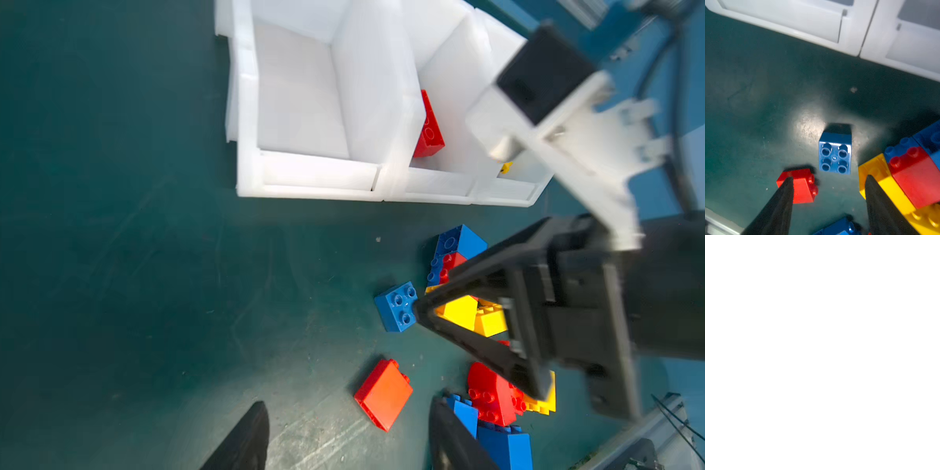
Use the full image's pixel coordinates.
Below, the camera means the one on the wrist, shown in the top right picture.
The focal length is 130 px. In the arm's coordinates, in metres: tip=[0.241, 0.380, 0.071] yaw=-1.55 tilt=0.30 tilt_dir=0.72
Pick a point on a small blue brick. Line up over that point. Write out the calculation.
Small blue brick: at (835, 155)
Where the gripper would land: (831, 157)
Gap right in the picture: about 0.003 m
Gap up in the picture: about 0.001 m
Picture right, in the arm's axes = (cos(yaw), sin(yaw)) = (cos(-1.55), sin(-1.55)) = (0.021, -1.000)
Picture up, in the arm's axes = (-sin(yaw), cos(yaw)) = (1.000, 0.021)
Move = gap right * picture right + gap up * picture up = 0.003 * (0.021, -1.000) + 0.001 * (1.000, 0.021) = (0.001, -0.003) m
Target = tip + move = (0.241, 0.380) + (0.001, -0.003) = (0.242, 0.377) m
Distance to move = sqrt(0.001^2 + (-0.003)^2) = 0.003 m
Already lined up (within 0.02 m)? 0.003 < 0.02, so yes
